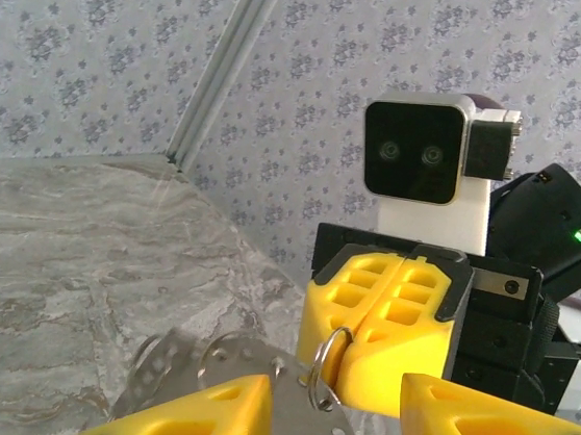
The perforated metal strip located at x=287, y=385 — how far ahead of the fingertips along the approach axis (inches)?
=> Approximately 0.5 inches.
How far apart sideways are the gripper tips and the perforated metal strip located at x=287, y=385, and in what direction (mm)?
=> Roughly 12 millimetres left for the perforated metal strip located at x=287, y=385.
